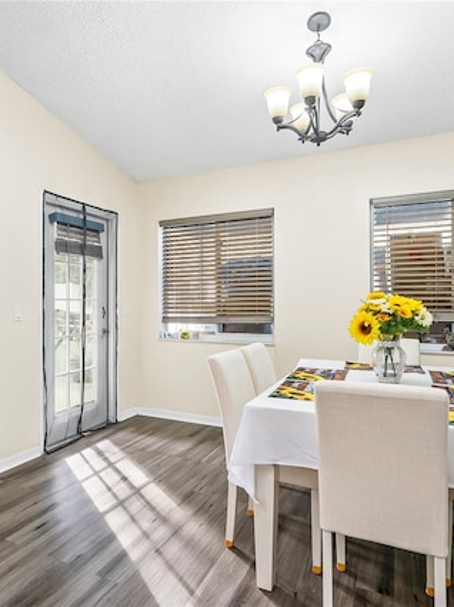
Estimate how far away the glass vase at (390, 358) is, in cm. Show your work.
Edges: (388, 339), (388, 383)
Physical size ~ 23.0 cm
Apparent size = 383 - 339 = 44 px
Focal length ~ 400 px
Depth = focal length * physical size / apparent size = 400 * 23.0 / 44 = 209.1 cm
